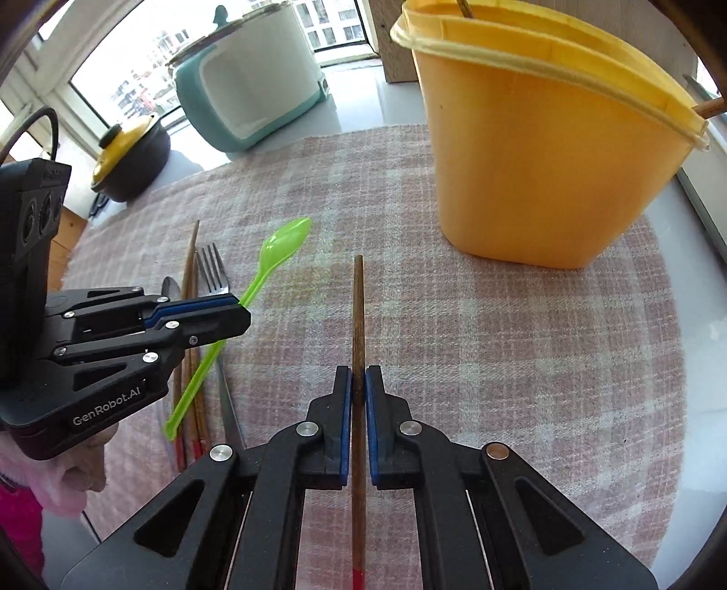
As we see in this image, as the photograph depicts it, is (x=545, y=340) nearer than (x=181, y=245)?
Yes

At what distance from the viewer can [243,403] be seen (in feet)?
0.546

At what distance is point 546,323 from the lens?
0.467 ft

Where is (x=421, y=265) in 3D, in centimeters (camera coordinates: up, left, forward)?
(2.3, -4.0, 17.4)

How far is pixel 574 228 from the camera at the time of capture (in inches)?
4.14

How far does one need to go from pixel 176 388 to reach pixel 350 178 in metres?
0.220

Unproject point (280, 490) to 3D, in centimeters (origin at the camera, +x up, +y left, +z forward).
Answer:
(-4.5, 1.9, 5.3)

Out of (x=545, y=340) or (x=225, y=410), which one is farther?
(x=225, y=410)

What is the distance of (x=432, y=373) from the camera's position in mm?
149

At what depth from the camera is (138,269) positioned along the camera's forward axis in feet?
0.810

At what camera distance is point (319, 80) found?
25.7cm

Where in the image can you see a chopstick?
(358, 299)

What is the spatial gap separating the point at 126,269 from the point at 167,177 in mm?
156

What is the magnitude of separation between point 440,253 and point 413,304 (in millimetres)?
39

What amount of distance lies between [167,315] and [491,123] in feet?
0.555

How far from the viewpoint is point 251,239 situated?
21.4 centimetres

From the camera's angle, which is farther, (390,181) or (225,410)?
(390,181)

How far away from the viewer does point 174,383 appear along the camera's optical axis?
0.180m
